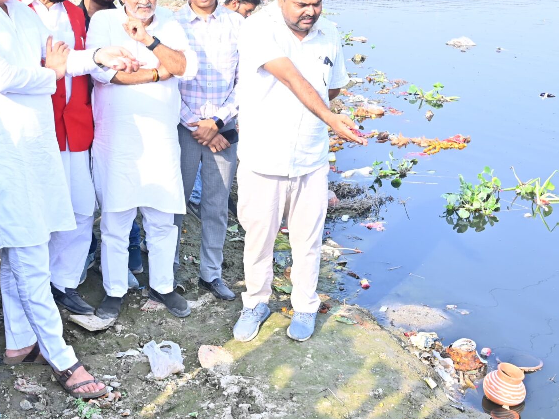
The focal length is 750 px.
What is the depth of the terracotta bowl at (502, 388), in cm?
405.1
